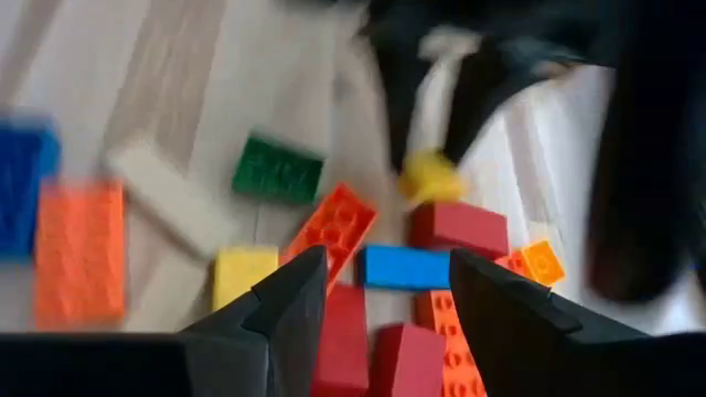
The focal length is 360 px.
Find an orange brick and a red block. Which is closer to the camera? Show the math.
Orange brick: pixel (79, 255), depth ≈ 15.7 cm
Red block: pixel (408, 358), depth ≈ 18.6 cm
Compare the depths: 15.7 < 18.6
Closer to the camera: orange brick
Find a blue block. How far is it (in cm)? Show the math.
Position in the image: (398, 268)
Edges: (402, 288), (405, 247)
Size in the image = sqrt((405 - 402)^2 + (288 - 247)^2) = 41 px
Actual size ≈ 2.6 cm
Distance = focal length * actual size / size in the image = 360 * 2.6 / 41 = 22.8 cm
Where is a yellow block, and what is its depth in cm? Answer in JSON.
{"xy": [246, 264], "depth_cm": 17.4}
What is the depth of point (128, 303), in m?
0.165
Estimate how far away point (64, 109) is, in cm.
19.7
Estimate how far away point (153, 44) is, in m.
0.235
